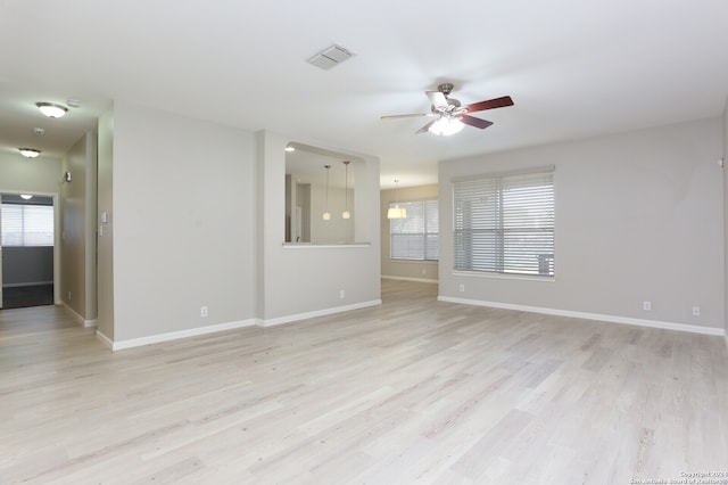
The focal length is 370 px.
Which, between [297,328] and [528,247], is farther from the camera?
[528,247]

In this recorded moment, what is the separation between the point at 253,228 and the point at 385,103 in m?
2.44

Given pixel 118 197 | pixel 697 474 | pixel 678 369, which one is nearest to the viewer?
pixel 697 474

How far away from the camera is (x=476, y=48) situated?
2.85 metres

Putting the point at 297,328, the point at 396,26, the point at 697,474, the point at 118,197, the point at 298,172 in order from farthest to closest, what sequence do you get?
the point at 298,172, the point at 297,328, the point at 118,197, the point at 396,26, the point at 697,474

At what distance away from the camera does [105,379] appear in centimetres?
307

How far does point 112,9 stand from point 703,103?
5.45 metres

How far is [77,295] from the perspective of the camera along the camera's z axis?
217 inches

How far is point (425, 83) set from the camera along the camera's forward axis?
3.48 meters

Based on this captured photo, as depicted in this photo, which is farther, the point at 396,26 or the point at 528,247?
the point at 528,247

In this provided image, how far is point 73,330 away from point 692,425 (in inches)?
245

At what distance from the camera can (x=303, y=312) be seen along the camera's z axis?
541 centimetres

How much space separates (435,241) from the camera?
1002cm

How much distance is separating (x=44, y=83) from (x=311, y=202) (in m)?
6.62

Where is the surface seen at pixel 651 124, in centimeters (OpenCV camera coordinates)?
(363, -149, 472)

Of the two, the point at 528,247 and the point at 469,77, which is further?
the point at 528,247

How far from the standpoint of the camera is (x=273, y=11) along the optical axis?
2404 mm

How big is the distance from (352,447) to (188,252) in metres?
3.30

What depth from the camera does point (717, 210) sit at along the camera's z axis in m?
4.45

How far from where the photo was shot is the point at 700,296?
4.57m

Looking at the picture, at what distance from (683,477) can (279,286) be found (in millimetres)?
4317

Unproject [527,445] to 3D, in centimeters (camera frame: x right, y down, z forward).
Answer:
(91, 113, 208)

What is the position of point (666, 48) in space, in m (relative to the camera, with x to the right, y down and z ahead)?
(2.28, -1.47, 2.82)
